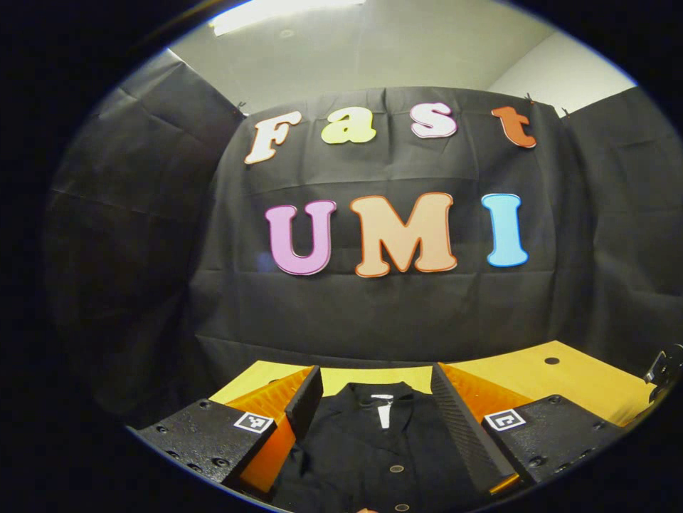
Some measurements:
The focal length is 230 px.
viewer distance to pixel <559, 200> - 50.4 cm
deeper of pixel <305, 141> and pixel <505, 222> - pixel <305, 141>
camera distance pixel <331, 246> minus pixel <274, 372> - 21.0 cm
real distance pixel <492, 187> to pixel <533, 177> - 19.2 cm
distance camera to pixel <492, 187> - 61.9 cm
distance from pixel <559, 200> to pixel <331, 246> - 88.6 cm
